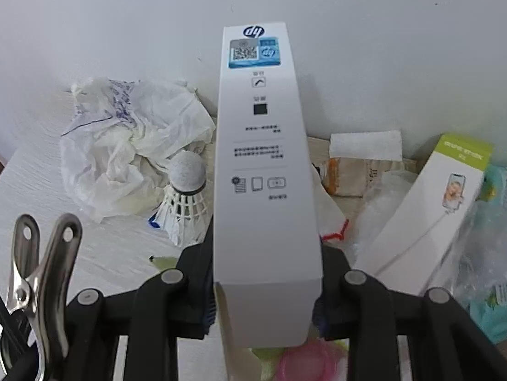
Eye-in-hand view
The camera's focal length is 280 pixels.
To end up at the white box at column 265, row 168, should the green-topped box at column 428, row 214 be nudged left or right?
left
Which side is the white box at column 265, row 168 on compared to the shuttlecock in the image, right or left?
right
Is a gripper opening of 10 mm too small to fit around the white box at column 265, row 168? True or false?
true
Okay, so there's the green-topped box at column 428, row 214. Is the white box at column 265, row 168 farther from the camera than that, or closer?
closer
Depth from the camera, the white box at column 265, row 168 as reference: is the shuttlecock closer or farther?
farther
